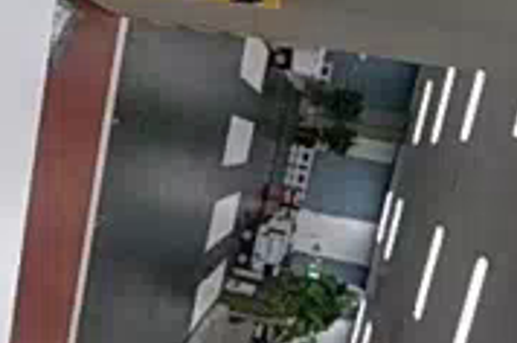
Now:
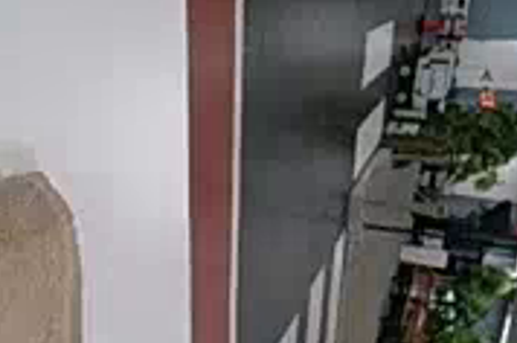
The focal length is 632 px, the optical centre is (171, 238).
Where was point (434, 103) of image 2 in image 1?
[270, 267]
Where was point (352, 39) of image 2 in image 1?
[202, 202]
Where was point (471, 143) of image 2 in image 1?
[298, 309]
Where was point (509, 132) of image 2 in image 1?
[330, 301]
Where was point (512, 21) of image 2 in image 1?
[341, 201]
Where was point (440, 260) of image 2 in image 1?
out of view
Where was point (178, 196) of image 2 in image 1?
out of view
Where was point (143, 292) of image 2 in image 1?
out of view
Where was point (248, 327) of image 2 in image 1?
out of view
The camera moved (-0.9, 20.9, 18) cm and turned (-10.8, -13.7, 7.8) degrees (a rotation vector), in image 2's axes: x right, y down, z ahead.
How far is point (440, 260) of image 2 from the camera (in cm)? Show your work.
Same point in image 1: out of view, so can't triangulate
Depth ≈ 1258.3 cm
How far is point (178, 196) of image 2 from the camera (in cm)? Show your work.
Same point in image 1: out of view, so can't triangulate
Depth ≈ 48.1 cm
